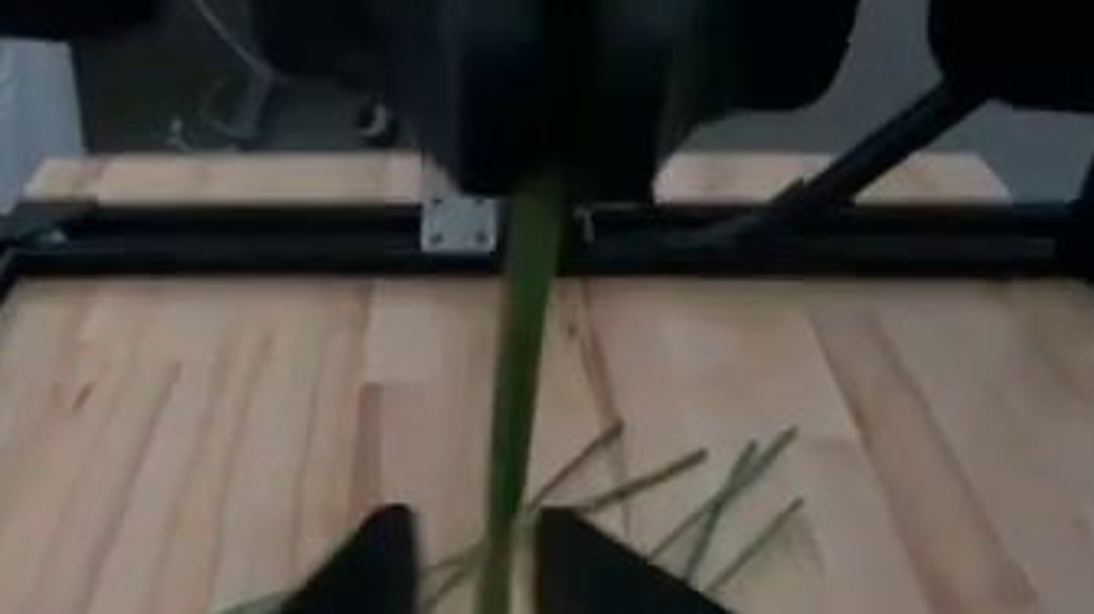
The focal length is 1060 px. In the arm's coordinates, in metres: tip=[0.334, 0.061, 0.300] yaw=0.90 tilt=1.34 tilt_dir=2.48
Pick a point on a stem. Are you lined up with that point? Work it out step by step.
Stem: pixel (540, 200)
Where the gripper would land if lowered straight down: (490, 562)
Offset right in the picture ≈ 0.003 m
Offset up in the picture ≈ -0.005 m, ignoring height (the point only appears above the landing spot because of the viewpoint)
Picture right, in the arm's axes = (cos(yaw), sin(yaw)) = (cos(0.90), sin(0.90)) = (0.622, 0.783)
Picture up, in the arm's axes = (-sin(yaw), cos(yaw)) = (-0.783, 0.622)
Move = offset right × picture right + offset up × picture up = 0.003 × (0.622, 0.783) + (-0.005) × (-0.783, 0.622) = (0.006, -0.001) m
Target = tip + move = (0.334, 0.061) + (0.006, -0.001) = (0.340, 0.060) m
Distance to move = √(0.006² + (-0.001)²) = 0.006 m
Lined up (within 0.02 m)? 0.006 < 0.02, so yes
